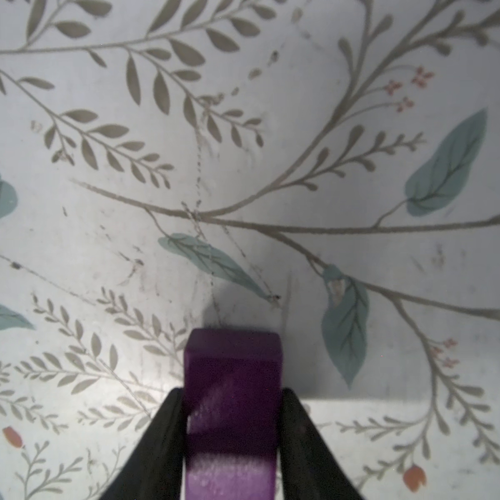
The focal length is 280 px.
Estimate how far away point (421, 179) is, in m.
0.082
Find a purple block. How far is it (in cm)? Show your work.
Pixel: (234, 360)
Opposite edges: (188, 414), (278, 415)
Apparent size = √((278 − 188)² + (415 − 414)²) = 90 px
True size ≈ 2.7 cm
Depth = focal length × true size / apparent size = 280 × 2.7 / 90 = 8.4 cm
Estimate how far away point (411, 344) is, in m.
0.092
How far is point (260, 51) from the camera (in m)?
0.080
